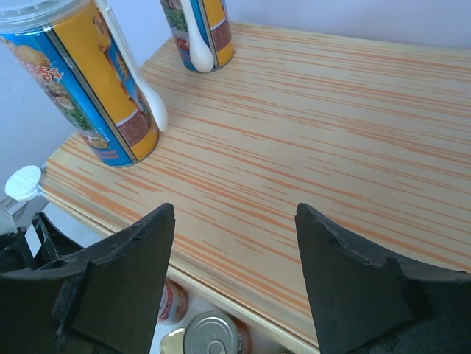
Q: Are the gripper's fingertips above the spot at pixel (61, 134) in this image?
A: No
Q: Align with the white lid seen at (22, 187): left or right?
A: Left
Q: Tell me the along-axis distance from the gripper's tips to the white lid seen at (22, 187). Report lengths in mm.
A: 82 mm
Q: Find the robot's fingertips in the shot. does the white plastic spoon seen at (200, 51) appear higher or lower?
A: Higher
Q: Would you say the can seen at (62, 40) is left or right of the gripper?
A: Left
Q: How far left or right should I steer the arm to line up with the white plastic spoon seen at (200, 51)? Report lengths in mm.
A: Left: 36 mm
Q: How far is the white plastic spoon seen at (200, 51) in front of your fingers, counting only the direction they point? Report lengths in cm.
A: 21.0 cm
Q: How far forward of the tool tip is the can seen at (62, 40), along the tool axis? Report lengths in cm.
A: 9.5 cm
